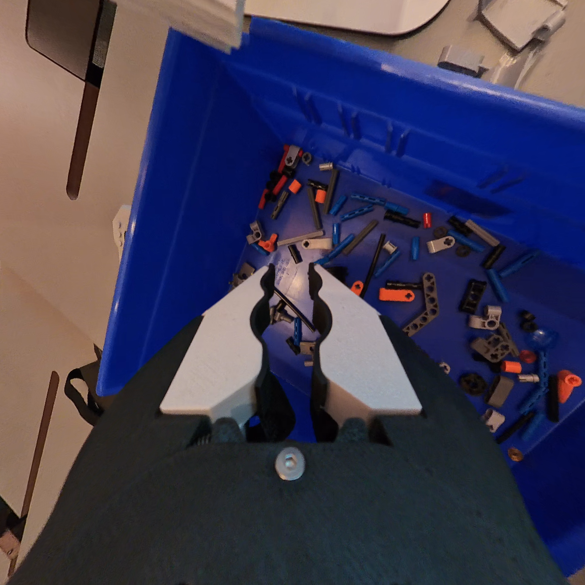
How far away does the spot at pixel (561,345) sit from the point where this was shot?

6.2 inches.

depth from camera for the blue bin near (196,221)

6.1 inches.

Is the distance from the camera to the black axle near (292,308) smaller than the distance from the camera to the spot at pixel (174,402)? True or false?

False.

